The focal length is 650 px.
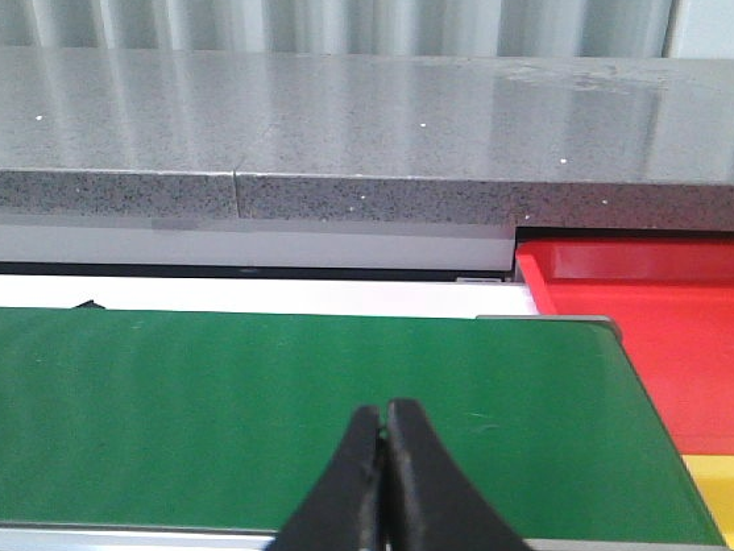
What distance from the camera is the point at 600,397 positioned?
0.980 ft

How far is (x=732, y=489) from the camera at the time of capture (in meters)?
0.309

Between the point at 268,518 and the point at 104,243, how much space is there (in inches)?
14.99

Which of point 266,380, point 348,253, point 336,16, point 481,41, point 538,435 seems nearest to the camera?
point 538,435

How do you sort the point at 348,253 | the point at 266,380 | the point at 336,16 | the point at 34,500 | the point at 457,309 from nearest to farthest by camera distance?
the point at 34,500
the point at 266,380
the point at 457,309
the point at 348,253
the point at 336,16

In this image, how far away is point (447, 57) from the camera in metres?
1.006

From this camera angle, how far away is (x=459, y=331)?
1.143ft

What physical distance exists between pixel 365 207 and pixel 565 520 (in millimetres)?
317

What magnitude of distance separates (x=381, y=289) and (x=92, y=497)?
321 millimetres

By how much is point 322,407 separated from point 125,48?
868mm

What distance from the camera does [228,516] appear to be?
0.241 metres

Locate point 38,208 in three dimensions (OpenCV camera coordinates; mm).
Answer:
(-260, -53, 525)

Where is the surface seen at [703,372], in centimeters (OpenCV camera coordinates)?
(22.4, 6.5, 43.2)

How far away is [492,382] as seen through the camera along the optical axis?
30.8 centimetres

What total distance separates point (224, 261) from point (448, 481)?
0.494 m

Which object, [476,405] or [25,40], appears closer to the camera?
[476,405]

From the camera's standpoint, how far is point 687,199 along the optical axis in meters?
0.492

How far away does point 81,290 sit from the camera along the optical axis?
21.21 inches

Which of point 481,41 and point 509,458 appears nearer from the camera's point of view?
point 509,458

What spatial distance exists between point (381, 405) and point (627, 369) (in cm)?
12.5

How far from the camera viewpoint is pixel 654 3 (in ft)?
3.177

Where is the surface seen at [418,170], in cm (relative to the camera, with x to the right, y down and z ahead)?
(4.1, -8.3, 51.3)
